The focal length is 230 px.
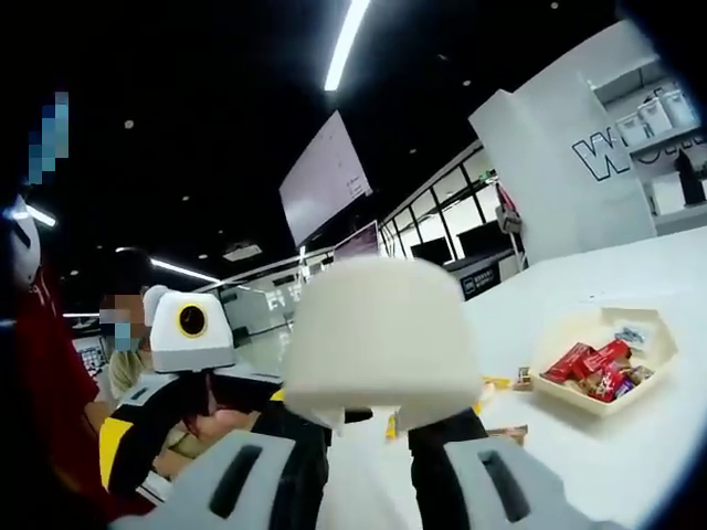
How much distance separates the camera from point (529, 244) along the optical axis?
7.210 feet

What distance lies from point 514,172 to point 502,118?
69.9 centimetres

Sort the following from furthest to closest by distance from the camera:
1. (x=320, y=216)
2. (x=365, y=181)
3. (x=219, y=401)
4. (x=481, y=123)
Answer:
1. (x=481, y=123)
2. (x=320, y=216)
3. (x=365, y=181)
4. (x=219, y=401)

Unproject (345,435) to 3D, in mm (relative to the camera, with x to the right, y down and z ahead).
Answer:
(-30, 211, 259)

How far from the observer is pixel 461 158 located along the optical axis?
3.395m

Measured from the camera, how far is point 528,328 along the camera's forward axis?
0.372 meters

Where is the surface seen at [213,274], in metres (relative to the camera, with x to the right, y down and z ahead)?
(-3.736, -0.069, 4.799)

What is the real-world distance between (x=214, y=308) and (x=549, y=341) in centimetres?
39.3

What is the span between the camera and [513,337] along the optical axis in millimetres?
369

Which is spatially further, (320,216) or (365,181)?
(320,216)

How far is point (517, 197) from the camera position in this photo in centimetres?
218.3

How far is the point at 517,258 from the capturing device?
2327 mm

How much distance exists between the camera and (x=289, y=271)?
499.2 centimetres

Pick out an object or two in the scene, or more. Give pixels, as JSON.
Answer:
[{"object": "cream hexagonal tray", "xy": [583, 402]}]

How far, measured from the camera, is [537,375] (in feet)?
0.613

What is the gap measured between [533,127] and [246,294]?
5.919 metres

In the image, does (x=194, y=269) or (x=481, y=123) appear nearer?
(x=481, y=123)

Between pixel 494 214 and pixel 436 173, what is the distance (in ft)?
4.756
